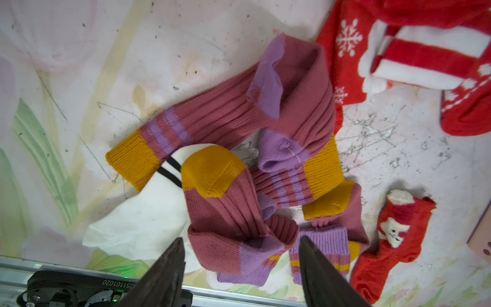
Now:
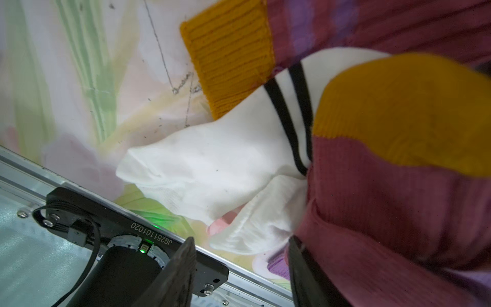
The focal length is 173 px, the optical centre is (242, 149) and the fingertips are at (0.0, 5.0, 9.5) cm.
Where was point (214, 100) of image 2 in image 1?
[135, 182]
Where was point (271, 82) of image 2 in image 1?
[160, 168]
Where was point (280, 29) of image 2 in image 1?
[155, 146]
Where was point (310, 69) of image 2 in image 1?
[177, 158]
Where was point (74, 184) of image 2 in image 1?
[50, 264]
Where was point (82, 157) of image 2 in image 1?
[55, 241]
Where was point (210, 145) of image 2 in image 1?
[142, 206]
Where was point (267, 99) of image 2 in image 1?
[162, 176]
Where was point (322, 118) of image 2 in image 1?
[183, 181]
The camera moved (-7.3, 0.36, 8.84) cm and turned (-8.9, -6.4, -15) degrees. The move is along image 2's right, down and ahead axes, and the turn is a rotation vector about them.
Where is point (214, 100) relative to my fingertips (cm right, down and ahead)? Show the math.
In image 1: (135, 182)
Lens distortion: small
Corrected for the turn = (135, 182) rotated by (8.9, 6.4, 15) degrees = (159, 129)
Shift in x = 159 - 214 = -55 px
Pixels from centre = 159 - 242 = -83 px
Depth = (focal length * move right - pixels from centre * move ahead) / shift = (173 * (-7.3) - (-83) * 8.84) / (-55) = (-1262.9 - (-733.72)) / (-55) = -529.18 / (-55) = 9.6 cm
Right of the camera ≈ -1.5 cm
Down from the camera ≈ -2.5 cm
Offset = (right, down, depth) - fingertips = (-1.5, -2.5, 9.6) - (0.0, 5.0, 9.5) = (-1.5, -7.5, 0.1) cm
Would the fingertips close on that exact spot? no
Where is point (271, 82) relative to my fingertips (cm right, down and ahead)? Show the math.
In image 1: (160, 168)
Lens distortion: small
Corrected for the turn = (160, 168) rotated by (8.9, 6.4, 15) degrees = (184, 123)
Shift in x = 184 - 271 = -87 px
Pixels from centre = 184 - 242 = -58 px
Depth = (focal length * move right - pixels from centre * move ahead) / shift = (173 * (-7.3) - (-58) * 8.84) / (-87) = (-1262.9 - (-512.72)) / (-87) = -750.18 / (-87) = 8.6 cm
Right of the camera ≈ 1.5 cm
Down from the camera ≈ -3.1 cm
Offset = (right, down, depth) - fingertips = (1.5, -3.1, 8.6) - (0.0, 5.0, 9.5) = (1.5, -8.1, -0.9) cm
Would the fingertips close on that exact spot? no
